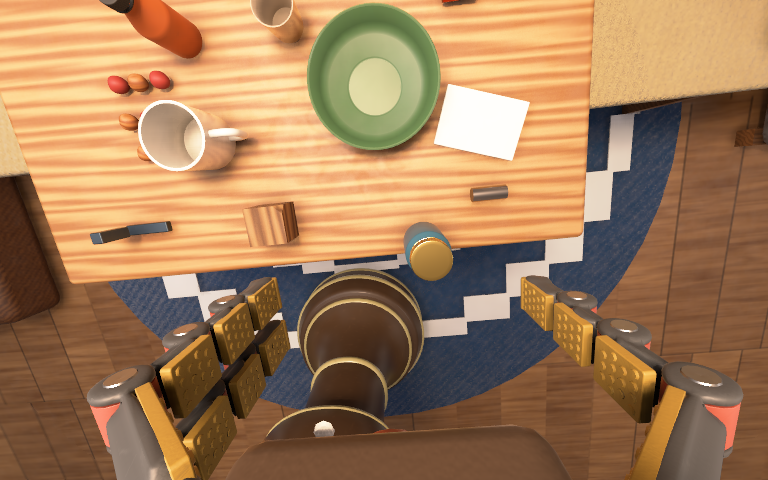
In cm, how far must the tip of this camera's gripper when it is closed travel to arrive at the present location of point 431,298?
120.3

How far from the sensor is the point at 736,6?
0.656 m

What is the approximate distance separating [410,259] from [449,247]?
0.208ft

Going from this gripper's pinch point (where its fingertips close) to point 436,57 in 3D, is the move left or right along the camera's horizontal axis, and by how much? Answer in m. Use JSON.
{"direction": "right", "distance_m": 0.064}

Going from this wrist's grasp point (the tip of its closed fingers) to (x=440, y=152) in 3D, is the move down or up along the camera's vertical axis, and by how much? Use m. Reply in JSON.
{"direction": "up", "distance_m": 0.178}

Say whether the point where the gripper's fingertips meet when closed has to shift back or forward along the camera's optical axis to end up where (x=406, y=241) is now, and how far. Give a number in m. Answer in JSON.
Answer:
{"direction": "forward", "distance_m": 0.285}

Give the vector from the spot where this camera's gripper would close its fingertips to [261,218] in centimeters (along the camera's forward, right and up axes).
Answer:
(28.5, -19.7, 6.8)

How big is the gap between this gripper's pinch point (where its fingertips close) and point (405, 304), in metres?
1.040

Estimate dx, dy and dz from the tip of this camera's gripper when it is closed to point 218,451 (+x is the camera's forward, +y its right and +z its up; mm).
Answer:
(-62, -67, -40)

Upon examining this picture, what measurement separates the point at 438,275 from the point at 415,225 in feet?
0.373

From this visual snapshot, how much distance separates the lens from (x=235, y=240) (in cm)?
52.2

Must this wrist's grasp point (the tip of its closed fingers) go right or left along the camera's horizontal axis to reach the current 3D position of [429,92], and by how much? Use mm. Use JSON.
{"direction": "right", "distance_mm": 58}

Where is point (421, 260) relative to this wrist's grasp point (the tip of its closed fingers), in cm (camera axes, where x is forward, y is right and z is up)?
(23.0, 4.2, 0.7)

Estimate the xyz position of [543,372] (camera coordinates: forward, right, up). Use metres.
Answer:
(1.405, 0.766, -0.636)

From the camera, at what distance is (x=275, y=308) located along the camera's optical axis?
0.156m

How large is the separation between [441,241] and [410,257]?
0.047 m

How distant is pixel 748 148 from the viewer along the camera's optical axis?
1151 mm

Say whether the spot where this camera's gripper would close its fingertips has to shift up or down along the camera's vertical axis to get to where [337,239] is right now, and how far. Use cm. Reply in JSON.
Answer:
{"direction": "up", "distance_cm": 3.6}

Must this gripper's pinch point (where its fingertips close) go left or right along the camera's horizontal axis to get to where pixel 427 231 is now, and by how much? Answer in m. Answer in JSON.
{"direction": "right", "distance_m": 0.054}

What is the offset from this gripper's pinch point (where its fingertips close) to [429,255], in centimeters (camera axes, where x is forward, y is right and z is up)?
(22.8, 5.2, 1.4)
